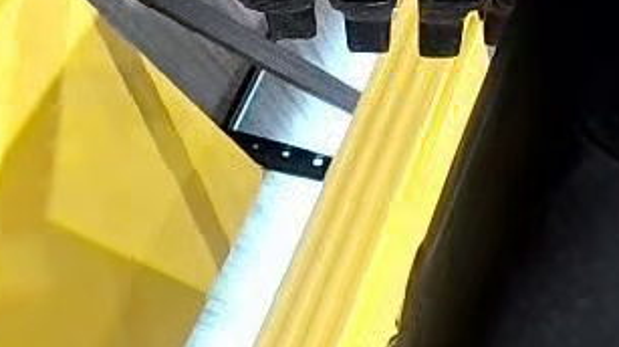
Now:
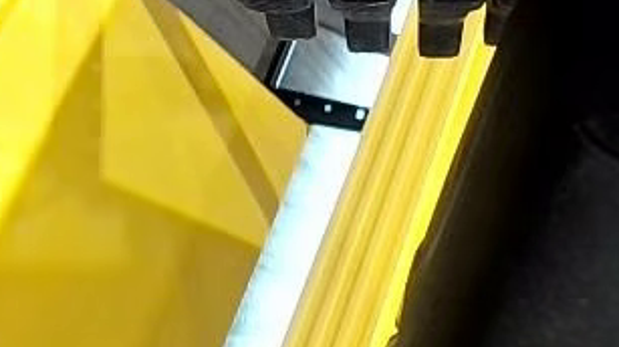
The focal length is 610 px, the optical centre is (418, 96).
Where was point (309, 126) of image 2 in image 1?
[266, 171]
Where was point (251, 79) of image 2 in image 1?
[209, 123]
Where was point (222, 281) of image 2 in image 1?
[165, 327]
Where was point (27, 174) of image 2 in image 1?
out of view
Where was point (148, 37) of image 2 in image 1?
[108, 78]
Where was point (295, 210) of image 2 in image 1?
[246, 255]
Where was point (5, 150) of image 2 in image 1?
out of view
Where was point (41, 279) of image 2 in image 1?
out of view
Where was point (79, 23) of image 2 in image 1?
[40, 62]
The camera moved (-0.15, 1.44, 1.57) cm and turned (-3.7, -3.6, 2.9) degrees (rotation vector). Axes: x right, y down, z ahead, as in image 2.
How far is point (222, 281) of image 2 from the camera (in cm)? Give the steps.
Same point in image 1: (165, 327)
Lens distortion: small
With the camera's turn undone = (165, 327) rotated by (3.7, 3.6, -2.9) degrees = (224, 289)
Parallax in y = 289 - 281 = 8 px, too small to triangulate
Estimated depth: about 71.3 cm
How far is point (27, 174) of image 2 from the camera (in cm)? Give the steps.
Same point in image 1: out of view, so can't triangulate
Estimated depth: about 47.6 cm
